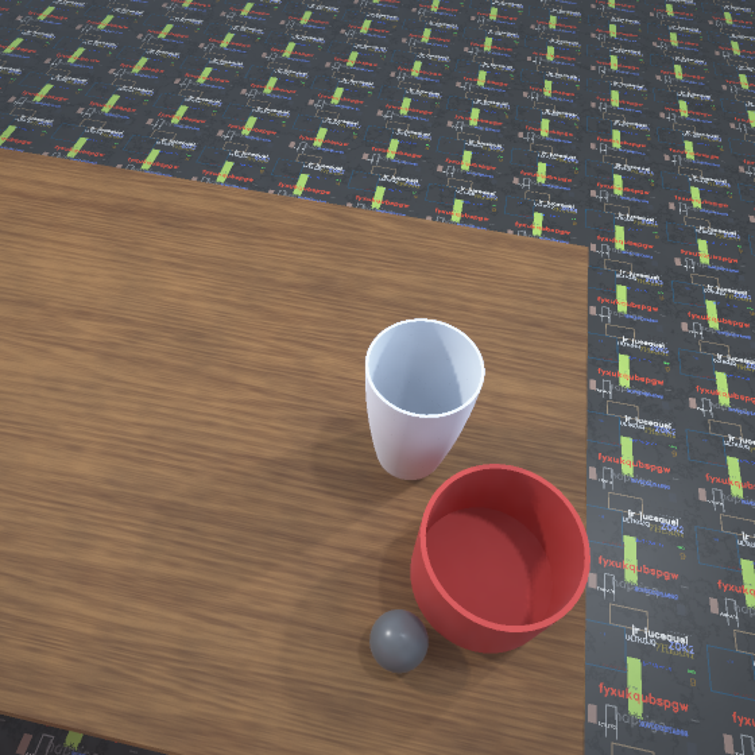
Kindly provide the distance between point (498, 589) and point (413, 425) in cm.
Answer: 15 cm
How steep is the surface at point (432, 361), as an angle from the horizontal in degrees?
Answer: 86 deg
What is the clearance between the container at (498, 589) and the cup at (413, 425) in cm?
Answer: 2 cm
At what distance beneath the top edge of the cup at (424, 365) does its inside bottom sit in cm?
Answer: 12 cm
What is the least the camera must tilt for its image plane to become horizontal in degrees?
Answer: 33 deg
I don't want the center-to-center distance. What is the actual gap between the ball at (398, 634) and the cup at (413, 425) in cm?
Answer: 10 cm
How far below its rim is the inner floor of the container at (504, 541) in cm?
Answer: 7 cm
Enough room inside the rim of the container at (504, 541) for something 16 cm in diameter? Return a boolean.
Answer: false
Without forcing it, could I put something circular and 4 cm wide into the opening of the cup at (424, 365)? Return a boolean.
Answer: true
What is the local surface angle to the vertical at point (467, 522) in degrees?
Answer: 90 deg
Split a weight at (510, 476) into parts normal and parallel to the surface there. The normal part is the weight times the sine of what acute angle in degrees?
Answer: 2 deg
